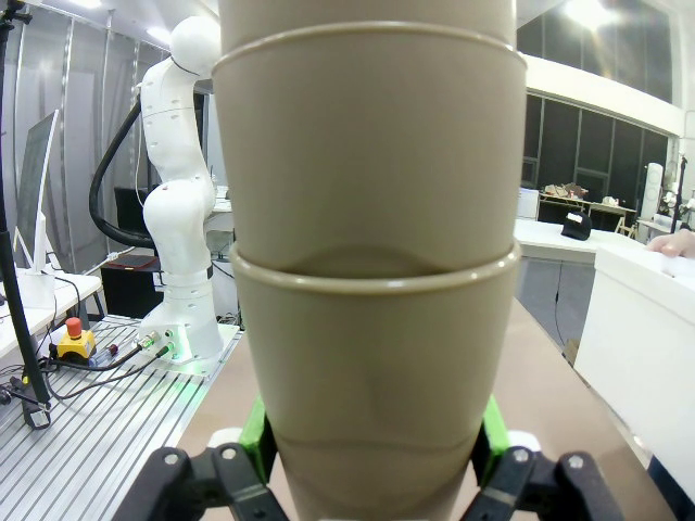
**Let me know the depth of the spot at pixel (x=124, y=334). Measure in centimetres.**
Approximately 88.2 cm.

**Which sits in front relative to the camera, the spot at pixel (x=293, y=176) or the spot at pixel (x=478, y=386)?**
The spot at pixel (x=293, y=176).

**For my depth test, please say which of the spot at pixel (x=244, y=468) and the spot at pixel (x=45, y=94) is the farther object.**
The spot at pixel (x=45, y=94).

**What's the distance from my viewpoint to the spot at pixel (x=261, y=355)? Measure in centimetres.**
Approximately 9.4 cm.

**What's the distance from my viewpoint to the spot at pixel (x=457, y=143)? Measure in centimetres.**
Approximately 6.5 cm.

